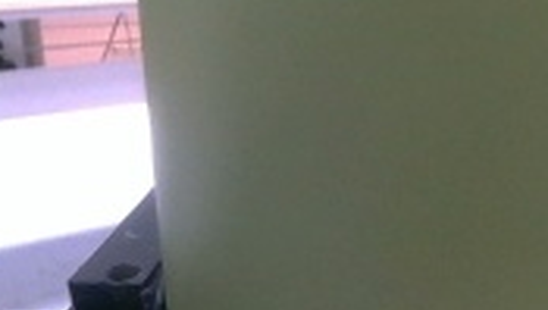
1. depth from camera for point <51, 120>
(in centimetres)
38.8 cm
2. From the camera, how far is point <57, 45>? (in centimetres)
256.3 cm
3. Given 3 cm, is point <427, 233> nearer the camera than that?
No
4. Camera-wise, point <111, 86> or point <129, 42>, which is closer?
Point <111, 86>
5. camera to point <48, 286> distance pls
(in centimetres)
22.2 cm
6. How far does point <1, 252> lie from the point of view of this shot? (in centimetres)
24.5 cm
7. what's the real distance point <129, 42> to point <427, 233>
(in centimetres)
256.0 cm
